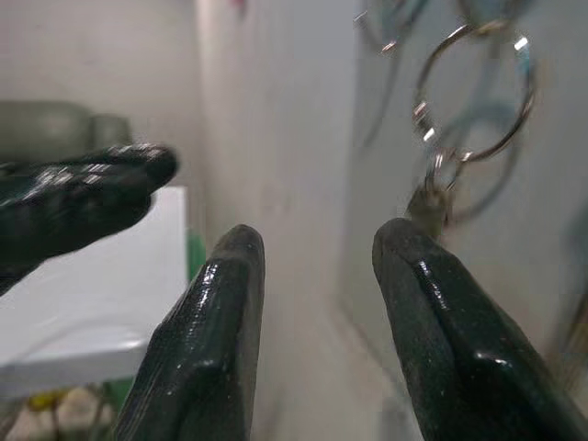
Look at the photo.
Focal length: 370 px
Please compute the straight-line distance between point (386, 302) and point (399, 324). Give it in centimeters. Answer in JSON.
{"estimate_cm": 1.3}

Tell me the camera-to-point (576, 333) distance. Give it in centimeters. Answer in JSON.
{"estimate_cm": 10.9}

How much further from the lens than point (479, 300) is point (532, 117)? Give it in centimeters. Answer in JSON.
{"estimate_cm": 5.7}

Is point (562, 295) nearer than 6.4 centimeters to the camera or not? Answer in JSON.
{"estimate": false}

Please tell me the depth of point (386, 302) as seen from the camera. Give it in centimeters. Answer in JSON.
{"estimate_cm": 9.4}

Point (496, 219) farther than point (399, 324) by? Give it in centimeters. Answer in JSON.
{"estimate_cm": 5.7}

